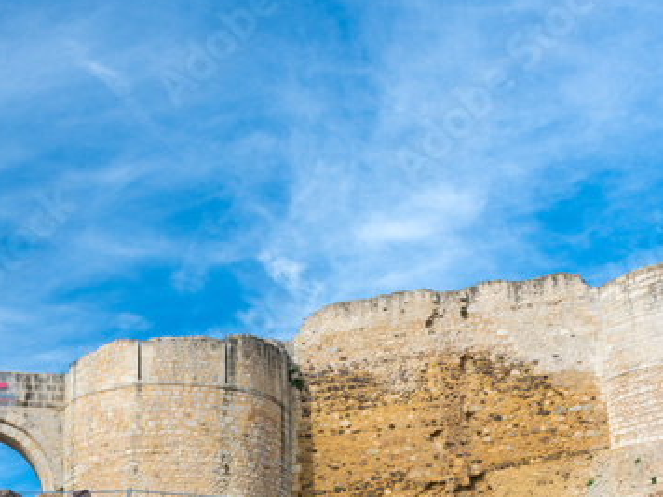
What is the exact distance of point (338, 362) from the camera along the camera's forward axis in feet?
88.5

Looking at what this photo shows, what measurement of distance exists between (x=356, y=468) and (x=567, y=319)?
4.89 metres

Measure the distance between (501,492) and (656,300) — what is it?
4504 millimetres

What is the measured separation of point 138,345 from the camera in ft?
80.6

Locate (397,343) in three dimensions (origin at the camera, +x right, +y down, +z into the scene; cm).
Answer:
(130, 187, 2669)

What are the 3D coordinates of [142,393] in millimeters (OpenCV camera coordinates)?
(-3332, 2579, 24176)

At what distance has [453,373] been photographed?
26015 mm

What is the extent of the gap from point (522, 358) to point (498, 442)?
5.41ft

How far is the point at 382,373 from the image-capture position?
26.5m

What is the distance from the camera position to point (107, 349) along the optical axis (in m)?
24.8

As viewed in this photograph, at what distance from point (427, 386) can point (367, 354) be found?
1.45m

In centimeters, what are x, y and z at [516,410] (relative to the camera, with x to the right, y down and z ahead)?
(343, 300, 2509)

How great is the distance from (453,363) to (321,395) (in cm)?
272

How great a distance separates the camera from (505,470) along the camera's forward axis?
24907mm

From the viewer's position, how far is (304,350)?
27.3 m

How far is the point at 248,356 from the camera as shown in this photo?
24939 mm

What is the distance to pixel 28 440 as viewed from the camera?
1007 inches

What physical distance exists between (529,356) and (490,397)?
1061 mm
